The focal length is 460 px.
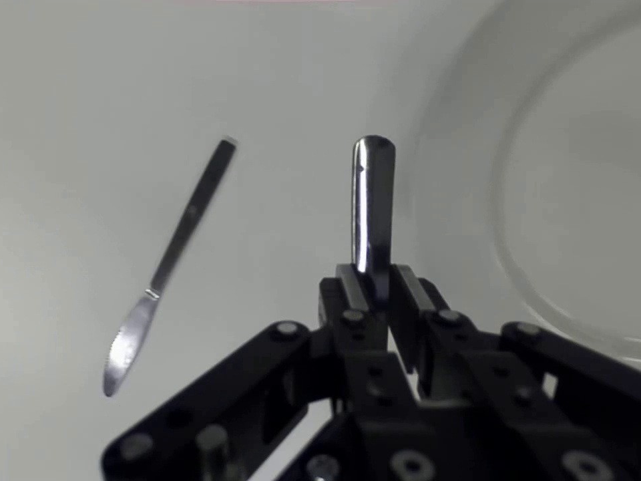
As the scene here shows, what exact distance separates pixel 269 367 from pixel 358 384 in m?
0.022

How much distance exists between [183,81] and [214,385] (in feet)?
0.718

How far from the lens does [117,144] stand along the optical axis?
0.280 m

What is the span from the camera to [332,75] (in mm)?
255

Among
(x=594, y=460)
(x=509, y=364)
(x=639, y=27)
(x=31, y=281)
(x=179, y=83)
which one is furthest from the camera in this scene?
(x=31, y=281)

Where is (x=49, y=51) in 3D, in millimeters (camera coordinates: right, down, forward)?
(-170, -119, 273)

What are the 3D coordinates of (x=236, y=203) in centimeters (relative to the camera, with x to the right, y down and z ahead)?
(-5.2, -2.3, 27.7)

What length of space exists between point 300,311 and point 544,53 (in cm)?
19.0

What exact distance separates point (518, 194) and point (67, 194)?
0.275m

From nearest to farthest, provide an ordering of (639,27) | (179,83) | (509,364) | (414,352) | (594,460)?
(594,460) → (509,364) → (414,352) → (639,27) → (179,83)

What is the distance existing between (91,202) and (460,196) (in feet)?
0.752

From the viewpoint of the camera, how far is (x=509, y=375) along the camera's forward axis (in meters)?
0.099

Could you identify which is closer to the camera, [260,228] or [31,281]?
[260,228]

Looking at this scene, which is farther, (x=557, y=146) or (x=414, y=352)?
(x=557, y=146)

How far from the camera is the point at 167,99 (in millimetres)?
270

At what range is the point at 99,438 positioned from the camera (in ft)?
1.080

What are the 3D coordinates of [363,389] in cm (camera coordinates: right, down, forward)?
(0.8, 2.9, 9.1)

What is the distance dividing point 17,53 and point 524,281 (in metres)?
0.335

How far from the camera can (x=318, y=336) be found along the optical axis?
0.127 metres

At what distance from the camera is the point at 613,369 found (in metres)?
0.110

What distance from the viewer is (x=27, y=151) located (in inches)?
11.39

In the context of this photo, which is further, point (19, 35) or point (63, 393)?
point (63, 393)

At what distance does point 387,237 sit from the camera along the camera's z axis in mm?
169
